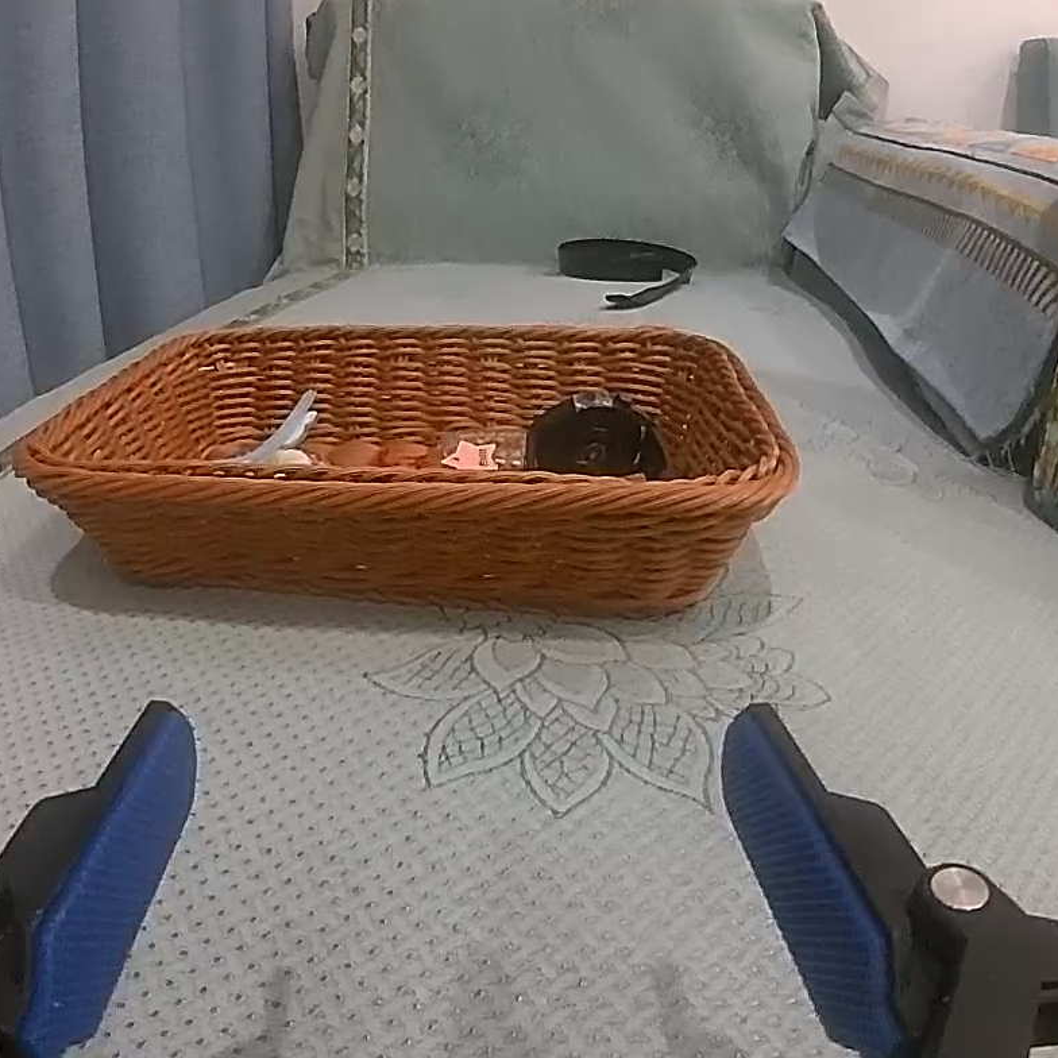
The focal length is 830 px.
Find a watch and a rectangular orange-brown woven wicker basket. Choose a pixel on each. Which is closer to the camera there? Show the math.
Watch: pixel (594, 443), depth ≈ 33.3 cm
Rectangular orange-brown woven wicker basket: pixel (390, 545), depth ≈ 28.2 cm
Depths: 28.2 < 33.3
Closer: rectangular orange-brown woven wicker basket
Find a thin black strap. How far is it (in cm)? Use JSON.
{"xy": [629, 262], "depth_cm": 100.9}
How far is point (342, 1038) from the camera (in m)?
0.151
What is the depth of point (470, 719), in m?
0.247
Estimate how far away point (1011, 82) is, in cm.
105.2
